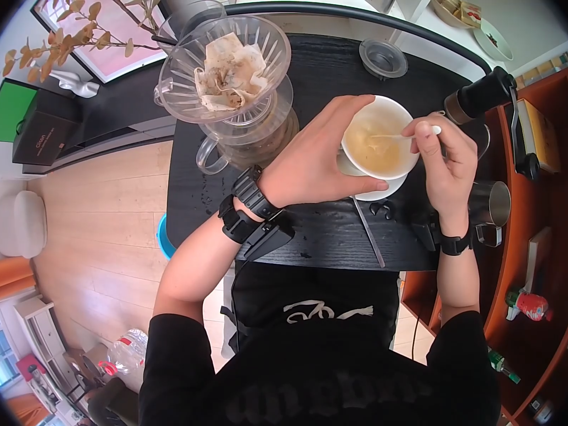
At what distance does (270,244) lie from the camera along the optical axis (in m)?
0.273

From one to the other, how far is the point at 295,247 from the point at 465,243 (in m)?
0.240

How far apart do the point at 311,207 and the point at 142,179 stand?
106.9 centimetres

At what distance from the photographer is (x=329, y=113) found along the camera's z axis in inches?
8.10

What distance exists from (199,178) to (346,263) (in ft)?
0.840

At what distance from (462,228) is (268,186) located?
9.41 inches

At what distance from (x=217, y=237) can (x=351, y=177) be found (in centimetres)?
16.7

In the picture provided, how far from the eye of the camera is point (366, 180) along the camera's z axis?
0.724 ft

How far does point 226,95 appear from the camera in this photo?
0.167 metres

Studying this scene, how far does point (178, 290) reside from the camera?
0.263 m

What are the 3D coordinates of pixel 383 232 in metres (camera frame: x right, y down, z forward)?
(0.150, 0.029, 0.304)

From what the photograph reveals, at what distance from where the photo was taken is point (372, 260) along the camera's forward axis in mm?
307

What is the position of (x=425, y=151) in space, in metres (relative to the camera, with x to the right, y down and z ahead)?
(0.131, -0.057, 0.165)

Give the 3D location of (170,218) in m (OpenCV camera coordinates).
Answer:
(-0.185, 0.009, 0.322)

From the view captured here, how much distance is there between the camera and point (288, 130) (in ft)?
0.833

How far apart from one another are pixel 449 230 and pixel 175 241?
0.396 m

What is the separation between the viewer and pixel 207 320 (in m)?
1.057

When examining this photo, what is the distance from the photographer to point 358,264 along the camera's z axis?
1.010ft
